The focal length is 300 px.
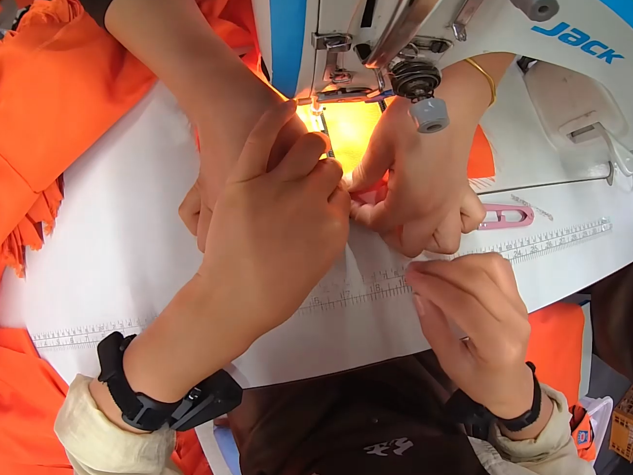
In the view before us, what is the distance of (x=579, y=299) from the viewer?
0.52m

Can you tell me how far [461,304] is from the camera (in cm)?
16.1

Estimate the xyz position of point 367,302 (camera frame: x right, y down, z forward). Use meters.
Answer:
(0.042, 0.053, 0.240)

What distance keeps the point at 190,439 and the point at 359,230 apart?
0.72m

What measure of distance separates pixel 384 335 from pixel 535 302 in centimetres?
17.3

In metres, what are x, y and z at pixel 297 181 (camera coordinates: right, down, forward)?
(-0.010, -0.030, 0.157)

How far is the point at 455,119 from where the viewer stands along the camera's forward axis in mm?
163

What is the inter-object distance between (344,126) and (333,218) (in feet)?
0.41

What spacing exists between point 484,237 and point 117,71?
38.4cm

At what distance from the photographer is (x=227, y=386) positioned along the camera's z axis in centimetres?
19.6

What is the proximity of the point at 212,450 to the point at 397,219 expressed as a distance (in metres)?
0.58

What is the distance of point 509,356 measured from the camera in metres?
0.14

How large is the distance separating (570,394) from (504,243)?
0.66 m

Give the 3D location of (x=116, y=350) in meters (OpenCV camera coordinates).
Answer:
(-0.127, 0.069, 0.150)

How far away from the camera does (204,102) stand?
0.544 ft

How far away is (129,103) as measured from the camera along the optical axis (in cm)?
21.8

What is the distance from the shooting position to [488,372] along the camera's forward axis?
6.09 inches

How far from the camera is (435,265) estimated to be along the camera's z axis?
0.611 ft
